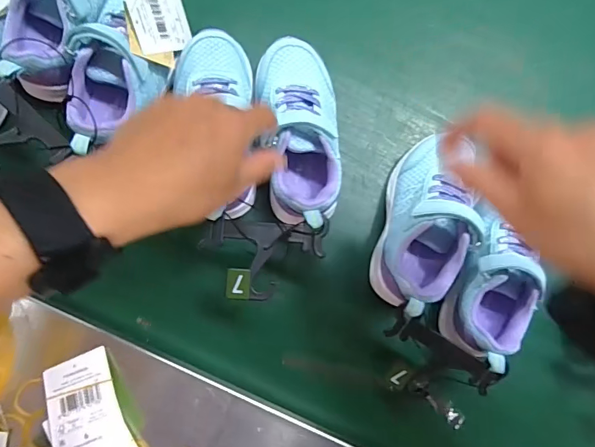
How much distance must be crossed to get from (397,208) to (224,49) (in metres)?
0.207

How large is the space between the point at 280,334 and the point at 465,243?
0.588 ft

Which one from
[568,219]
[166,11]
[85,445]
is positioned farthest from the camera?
[166,11]

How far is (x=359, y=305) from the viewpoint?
404 millimetres

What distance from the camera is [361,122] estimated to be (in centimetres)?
42.4

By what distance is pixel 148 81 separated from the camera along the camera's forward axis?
354mm

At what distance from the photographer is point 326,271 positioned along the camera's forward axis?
0.401 meters

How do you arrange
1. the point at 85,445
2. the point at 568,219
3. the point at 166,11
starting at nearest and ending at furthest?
the point at 568,219 → the point at 85,445 → the point at 166,11

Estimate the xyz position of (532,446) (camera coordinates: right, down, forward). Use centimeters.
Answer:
(22.6, 21.5, 41.3)

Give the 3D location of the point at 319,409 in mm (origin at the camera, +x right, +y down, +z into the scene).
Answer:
(19, 166, 384)

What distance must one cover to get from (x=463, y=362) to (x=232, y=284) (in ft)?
0.688

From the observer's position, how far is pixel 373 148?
1.386 feet

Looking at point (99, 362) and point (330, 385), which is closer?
point (99, 362)

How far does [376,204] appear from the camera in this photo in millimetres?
413

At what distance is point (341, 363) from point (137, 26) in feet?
1.096

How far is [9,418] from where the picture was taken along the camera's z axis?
1.102ft

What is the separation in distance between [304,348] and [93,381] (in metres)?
0.177

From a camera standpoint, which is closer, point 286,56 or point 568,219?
point 568,219

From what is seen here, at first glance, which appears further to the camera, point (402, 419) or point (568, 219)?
point (402, 419)

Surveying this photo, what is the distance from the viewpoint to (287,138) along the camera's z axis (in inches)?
13.60

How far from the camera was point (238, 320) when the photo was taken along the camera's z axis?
386 millimetres

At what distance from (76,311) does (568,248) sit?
1.148 ft

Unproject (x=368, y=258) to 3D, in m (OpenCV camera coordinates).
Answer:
(0.067, 0.033, 0.405)
